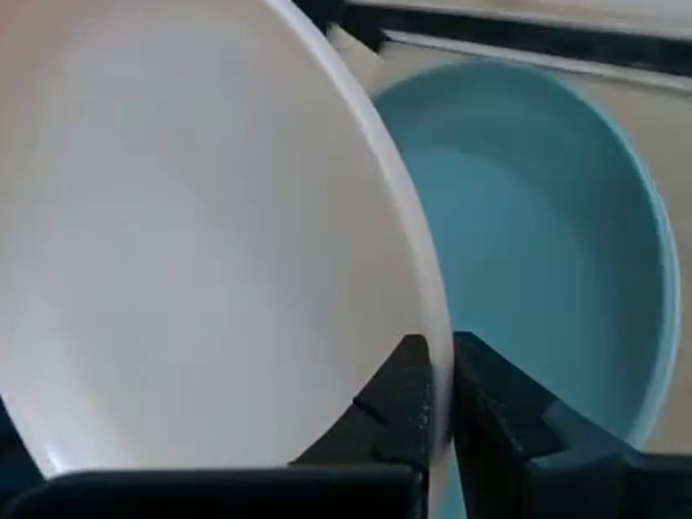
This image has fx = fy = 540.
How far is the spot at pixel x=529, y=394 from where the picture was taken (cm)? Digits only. 7.5
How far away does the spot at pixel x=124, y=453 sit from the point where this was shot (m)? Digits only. 0.175
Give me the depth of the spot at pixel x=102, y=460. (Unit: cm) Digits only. 17.7
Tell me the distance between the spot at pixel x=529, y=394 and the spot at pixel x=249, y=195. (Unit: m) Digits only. 0.084
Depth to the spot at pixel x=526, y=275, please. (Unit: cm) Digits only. 18.1
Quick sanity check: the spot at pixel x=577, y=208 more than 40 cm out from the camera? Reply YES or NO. NO
